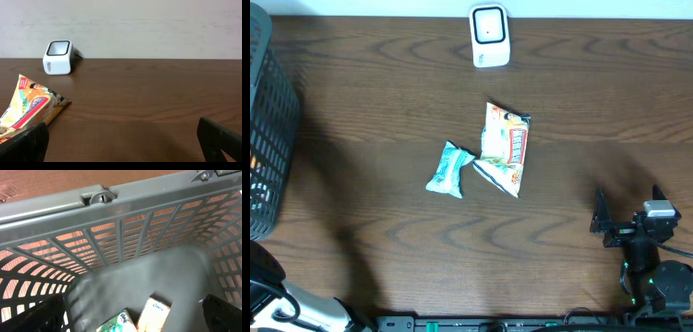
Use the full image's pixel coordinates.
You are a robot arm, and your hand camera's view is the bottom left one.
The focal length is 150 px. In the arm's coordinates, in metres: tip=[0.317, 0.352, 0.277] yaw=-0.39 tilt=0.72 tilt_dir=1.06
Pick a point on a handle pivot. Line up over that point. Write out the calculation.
Handle pivot: pixel (98, 197)
Spot straight below the gripper: (120, 293)
Gap right in the picture ≈ -0.027 m
Gap up in the picture ≈ 0.081 m
Picture right, in the arm's axes = (cos(yaw), sin(yaw)) = (cos(-0.39), sin(-0.39)) = (0.925, -0.380)
Picture up, in the arm's axes = (-sin(yaw), cos(yaw)) = (0.380, 0.925)
Move = gap right * picture right + gap up * picture up = -0.027 * (0.925, -0.380) + 0.081 * (0.380, 0.925) = (0.006, 0.085) m
Goal = tip + move = (0.317, 0.352) + (0.006, 0.085) = (0.323, 0.437) m
Distance to move = sqrt(0.006^2 + 0.085^2) = 0.085 m
Already lined up (within 0.02 m)? 0.085 >= 0.02, so no
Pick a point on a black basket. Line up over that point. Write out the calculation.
Black basket: pixel (122, 237)
Spot straight below the gripper: (120, 293)
Gap right in the picture ≈ -0.004 m
Gap up in the picture ≈ 0.079 m
Picture right, in the arm's axes = (cos(yaw), sin(yaw)) = (cos(-0.39), sin(-0.39)) = (0.925, -0.380)
Picture up, in the arm's axes = (-sin(yaw), cos(yaw)) = (0.380, 0.925)
Move = gap right * picture right + gap up * picture up = -0.004 * (0.925, -0.380) + 0.079 * (0.380, 0.925) = (0.026, 0.075) m
Goal = tip + move = (0.317, 0.352) + (0.026, 0.075) = (0.343, 0.427) m
Distance to move = sqrt(0.026^2 + 0.075^2) = 0.079 m
Already lined up (within 0.02 m)? 0.079 >= 0.02, so no
